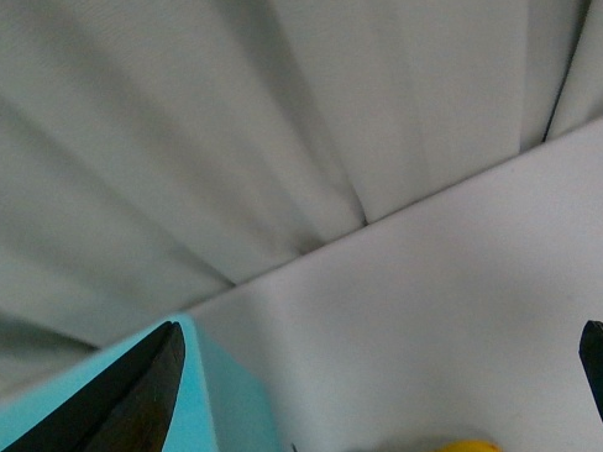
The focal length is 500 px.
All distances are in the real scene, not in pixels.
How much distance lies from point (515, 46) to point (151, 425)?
25.9 centimetres

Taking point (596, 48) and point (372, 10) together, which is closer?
point (372, 10)

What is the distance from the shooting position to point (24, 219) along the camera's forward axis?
27.6 centimetres

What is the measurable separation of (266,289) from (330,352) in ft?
0.25

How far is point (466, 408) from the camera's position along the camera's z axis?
0.975 feet

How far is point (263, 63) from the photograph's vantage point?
24.2 cm

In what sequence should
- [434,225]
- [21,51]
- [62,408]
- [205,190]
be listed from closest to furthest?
[62,408] → [21,51] → [205,190] → [434,225]

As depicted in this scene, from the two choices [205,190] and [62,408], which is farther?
[205,190]

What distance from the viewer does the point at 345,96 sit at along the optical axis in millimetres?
258

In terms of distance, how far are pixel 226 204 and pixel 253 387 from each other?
0.12m

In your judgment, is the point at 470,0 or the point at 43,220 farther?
the point at 43,220

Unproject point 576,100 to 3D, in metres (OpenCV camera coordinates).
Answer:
(0.192, -0.087, 0.331)

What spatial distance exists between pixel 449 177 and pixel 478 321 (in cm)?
10.8

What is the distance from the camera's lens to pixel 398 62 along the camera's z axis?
24.6cm

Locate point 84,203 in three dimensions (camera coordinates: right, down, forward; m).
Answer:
(-0.122, -0.013, 0.284)

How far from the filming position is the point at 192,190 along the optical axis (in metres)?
0.29

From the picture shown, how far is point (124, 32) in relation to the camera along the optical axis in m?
0.21

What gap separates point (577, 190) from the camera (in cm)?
34.4

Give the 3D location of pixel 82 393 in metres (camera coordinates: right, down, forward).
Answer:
(-0.034, 0.026, 0.079)

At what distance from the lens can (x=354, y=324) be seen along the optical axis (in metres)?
0.35

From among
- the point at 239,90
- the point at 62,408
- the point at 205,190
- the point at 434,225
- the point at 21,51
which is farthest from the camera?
the point at 434,225

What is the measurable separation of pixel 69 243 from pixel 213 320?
13.4 cm

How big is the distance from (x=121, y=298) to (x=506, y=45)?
0.30 meters
